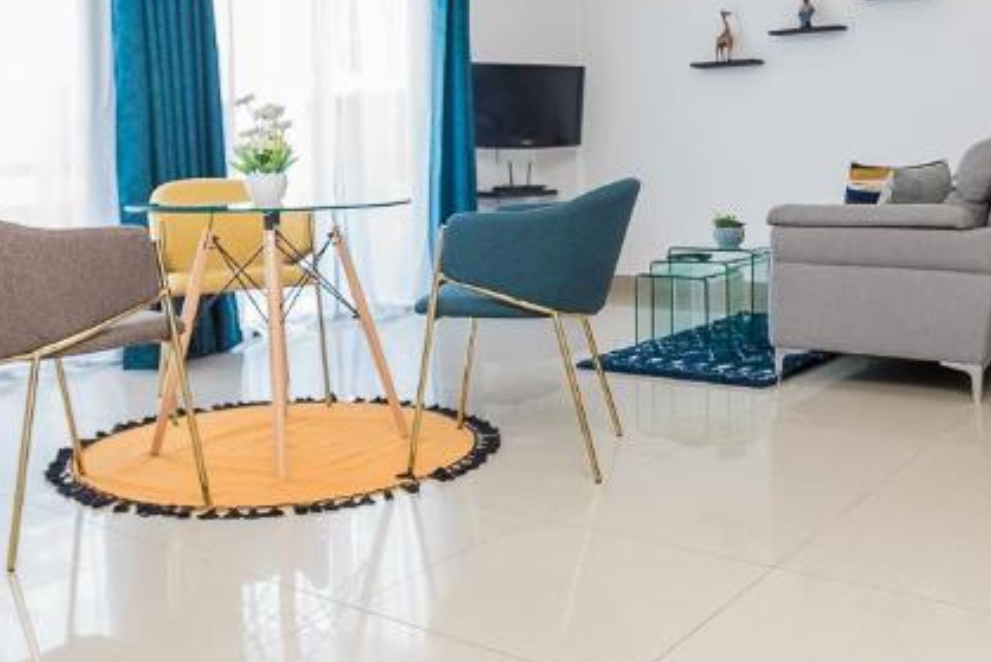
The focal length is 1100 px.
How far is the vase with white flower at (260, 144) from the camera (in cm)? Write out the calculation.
Edges: (268, 99), (259, 207)
Physical size ≈ 31.8 cm
Size in pixels = √((268 − 259)² + (207 − 99)²) = 108 px
Distance from the camera = focal length × physical size / size in pixels = 1100 × 31.8 / 108 = 323.9 cm
